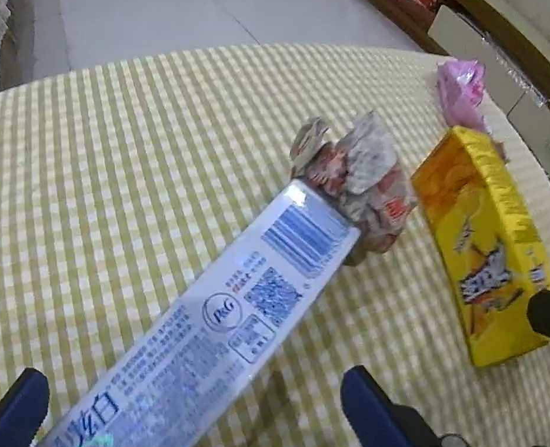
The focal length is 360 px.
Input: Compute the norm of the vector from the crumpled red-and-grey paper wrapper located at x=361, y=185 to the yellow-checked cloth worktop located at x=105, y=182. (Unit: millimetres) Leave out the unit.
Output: 137
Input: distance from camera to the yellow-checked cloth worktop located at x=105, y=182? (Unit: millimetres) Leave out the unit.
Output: 188
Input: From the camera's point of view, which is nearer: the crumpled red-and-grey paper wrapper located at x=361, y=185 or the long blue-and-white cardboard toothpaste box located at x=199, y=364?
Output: long blue-and-white cardboard toothpaste box
